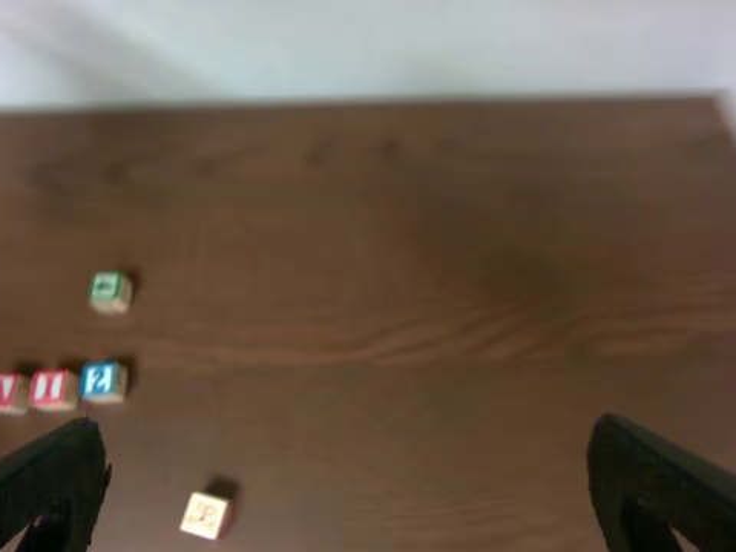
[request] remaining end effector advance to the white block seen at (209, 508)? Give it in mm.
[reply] 222
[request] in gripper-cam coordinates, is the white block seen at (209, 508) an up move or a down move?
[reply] down
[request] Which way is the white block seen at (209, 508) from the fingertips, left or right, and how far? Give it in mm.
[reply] 109 left
